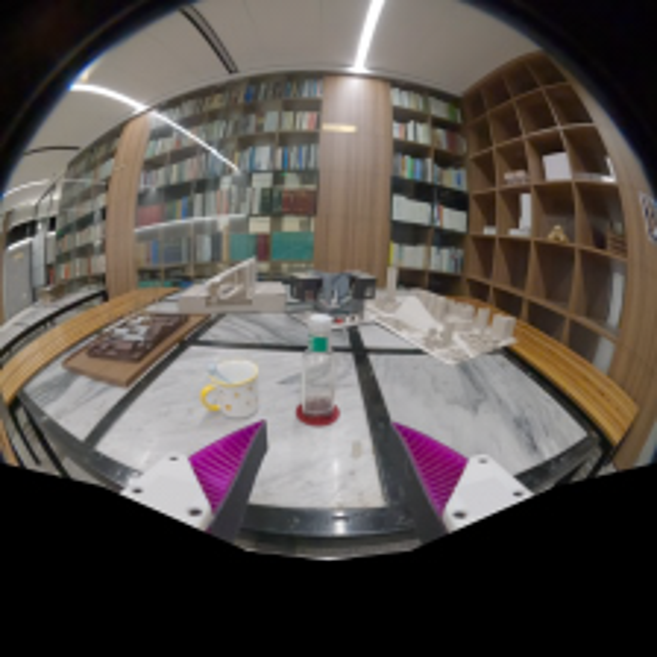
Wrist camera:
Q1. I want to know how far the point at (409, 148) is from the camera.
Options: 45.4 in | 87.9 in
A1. 87.9 in

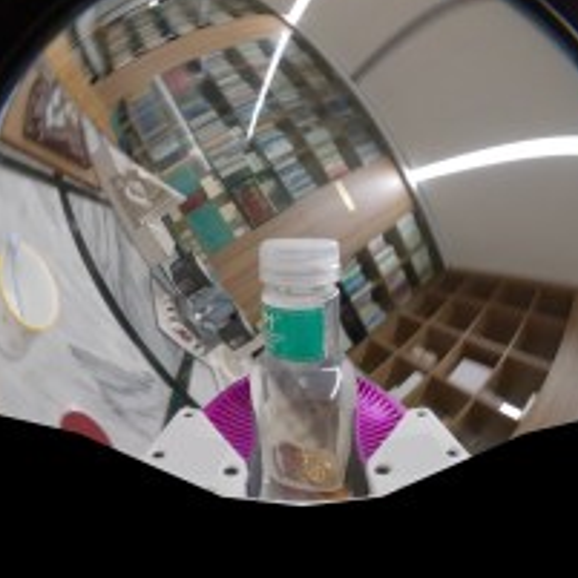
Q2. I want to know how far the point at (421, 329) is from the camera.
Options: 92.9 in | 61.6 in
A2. 92.9 in

